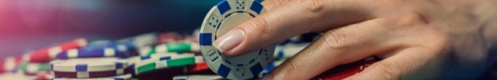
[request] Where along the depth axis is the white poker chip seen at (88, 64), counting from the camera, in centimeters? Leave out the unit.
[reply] 33.8
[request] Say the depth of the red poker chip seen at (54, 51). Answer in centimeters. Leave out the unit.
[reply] 42.2
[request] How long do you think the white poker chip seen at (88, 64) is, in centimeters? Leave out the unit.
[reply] 3.8
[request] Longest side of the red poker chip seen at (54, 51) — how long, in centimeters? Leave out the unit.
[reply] 4.0
